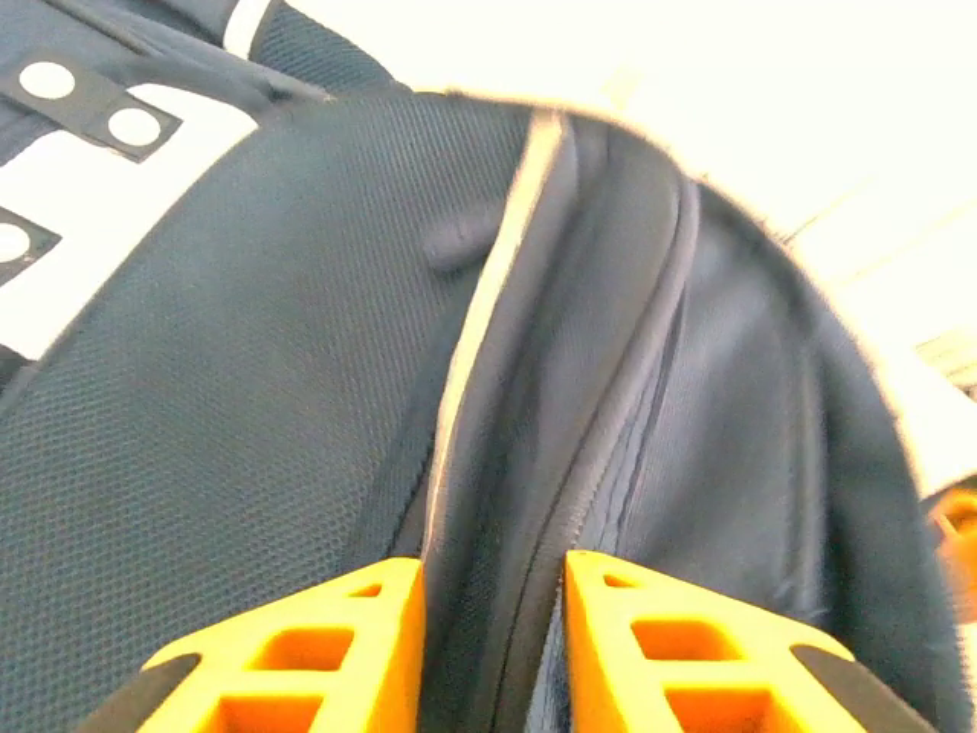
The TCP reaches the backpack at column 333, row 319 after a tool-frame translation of 4.1 cm to the left, 1.6 cm up and 7.3 cm forward.
